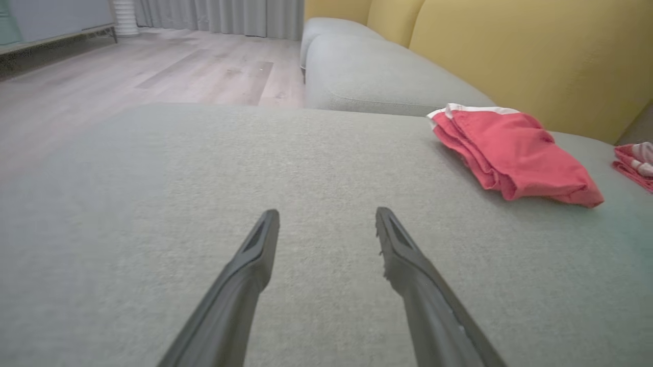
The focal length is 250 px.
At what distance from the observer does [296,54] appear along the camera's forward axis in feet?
8.557

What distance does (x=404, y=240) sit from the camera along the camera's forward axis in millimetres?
87

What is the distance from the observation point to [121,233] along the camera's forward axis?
0.647 feet

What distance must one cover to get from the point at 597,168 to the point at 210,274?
559mm

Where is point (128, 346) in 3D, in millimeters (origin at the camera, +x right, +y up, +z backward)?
(-119, -92, -144)

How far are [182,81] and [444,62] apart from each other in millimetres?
1540

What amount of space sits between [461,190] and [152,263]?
30.1cm

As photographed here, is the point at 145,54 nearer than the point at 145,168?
No

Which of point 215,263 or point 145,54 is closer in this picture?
point 215,263

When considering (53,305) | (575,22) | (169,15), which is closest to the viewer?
(53,305)

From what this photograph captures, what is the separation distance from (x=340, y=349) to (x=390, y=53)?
47.35 inches

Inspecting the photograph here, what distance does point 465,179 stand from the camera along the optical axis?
0.295 m

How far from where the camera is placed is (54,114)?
1.095 metres

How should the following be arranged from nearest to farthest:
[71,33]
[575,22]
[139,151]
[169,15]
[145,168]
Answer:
[145,168]
[139,151]
[575,22]
[71,33]
[169,15]

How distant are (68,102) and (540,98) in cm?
199.7

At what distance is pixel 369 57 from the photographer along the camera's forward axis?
0.934 metres

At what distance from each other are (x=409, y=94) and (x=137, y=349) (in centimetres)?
74.4

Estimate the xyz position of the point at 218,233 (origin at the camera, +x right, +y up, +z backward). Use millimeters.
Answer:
(-89, -32, -205)

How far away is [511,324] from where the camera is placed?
17.8 centimetres

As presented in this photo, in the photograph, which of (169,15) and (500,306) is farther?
(169,15)

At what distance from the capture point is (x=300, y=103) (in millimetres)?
1489

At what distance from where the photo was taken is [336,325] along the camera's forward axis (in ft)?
0.543

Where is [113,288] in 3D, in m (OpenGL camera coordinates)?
(-0.146, -0.065, -0.165)
